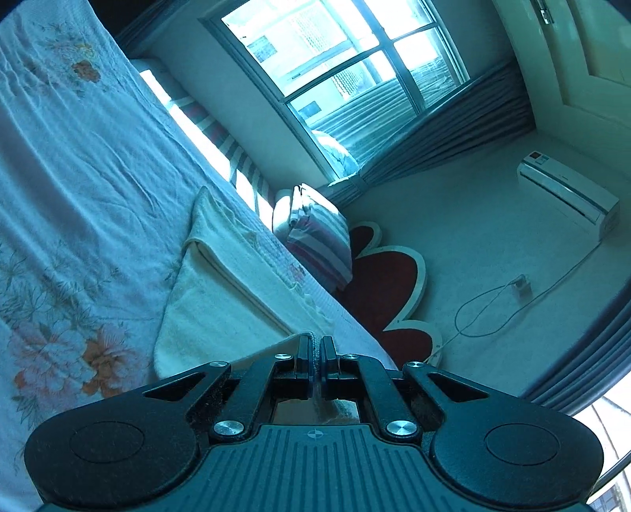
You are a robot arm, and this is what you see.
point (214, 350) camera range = 294 millimetres.
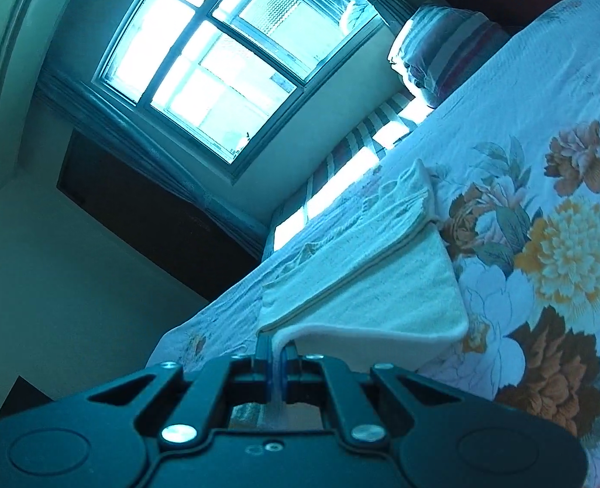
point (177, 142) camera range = 2158 millimetres.
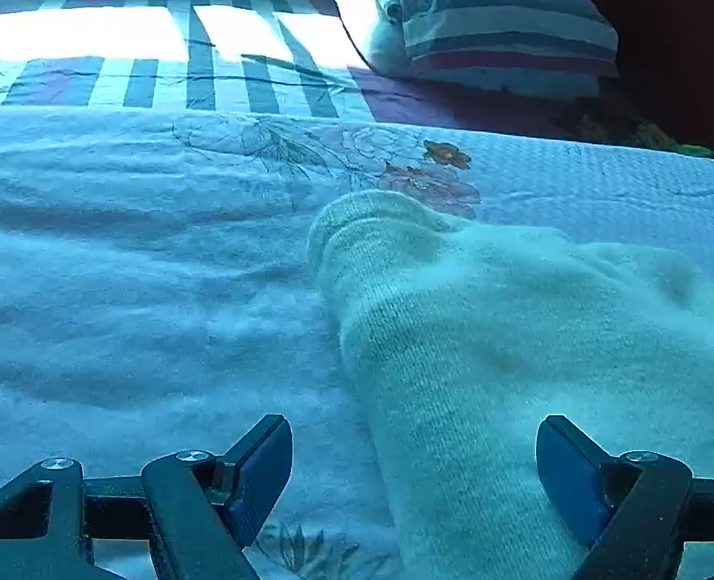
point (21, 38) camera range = 1003 millimetres.
